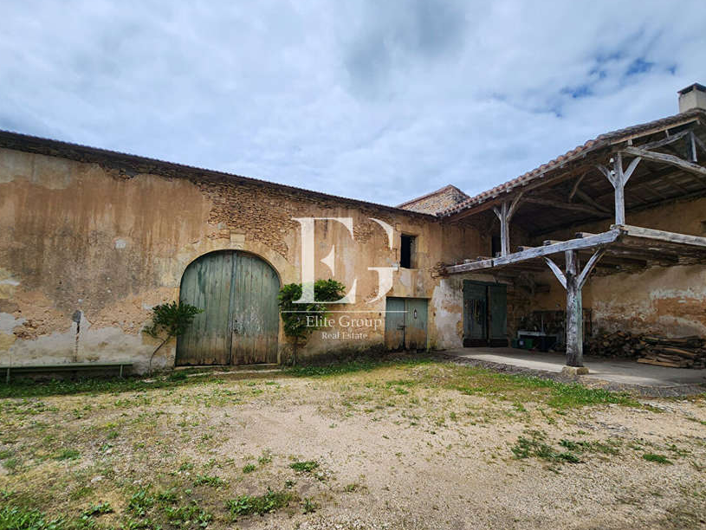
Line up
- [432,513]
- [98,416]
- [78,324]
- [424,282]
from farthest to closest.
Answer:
[424,282] > [78,324] > [98,416] > [432,513]

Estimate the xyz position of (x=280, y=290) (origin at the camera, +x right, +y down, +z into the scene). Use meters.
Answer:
(-1.67, 0.61, 8.03)

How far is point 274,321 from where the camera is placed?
803cm

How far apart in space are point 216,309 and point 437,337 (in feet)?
20.5

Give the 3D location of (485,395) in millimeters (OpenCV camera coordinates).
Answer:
(2094, 2092, 5637)

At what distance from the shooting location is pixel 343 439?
3723 millimetres

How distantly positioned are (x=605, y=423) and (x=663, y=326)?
655 cm

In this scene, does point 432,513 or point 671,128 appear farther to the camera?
point 671,128

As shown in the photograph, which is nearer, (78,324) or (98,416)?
(98,416)

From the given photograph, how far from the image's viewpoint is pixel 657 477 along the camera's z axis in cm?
302

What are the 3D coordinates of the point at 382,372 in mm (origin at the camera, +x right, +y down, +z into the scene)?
(606, 2312, 7482)

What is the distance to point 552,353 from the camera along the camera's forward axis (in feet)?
34.7

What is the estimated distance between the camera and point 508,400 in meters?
5.32

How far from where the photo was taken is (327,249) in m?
8.80

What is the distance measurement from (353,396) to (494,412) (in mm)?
2035

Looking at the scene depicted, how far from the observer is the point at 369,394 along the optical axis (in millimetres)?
5609

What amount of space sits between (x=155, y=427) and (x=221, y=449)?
1.06 metres

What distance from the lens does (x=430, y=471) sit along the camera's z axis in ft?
9.98

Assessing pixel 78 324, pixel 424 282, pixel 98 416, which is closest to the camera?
pixel 98 416

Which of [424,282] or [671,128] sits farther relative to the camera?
[424,282]

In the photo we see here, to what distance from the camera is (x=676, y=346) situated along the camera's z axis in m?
8.44

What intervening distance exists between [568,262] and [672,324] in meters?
4.02

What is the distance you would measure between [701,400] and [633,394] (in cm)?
87
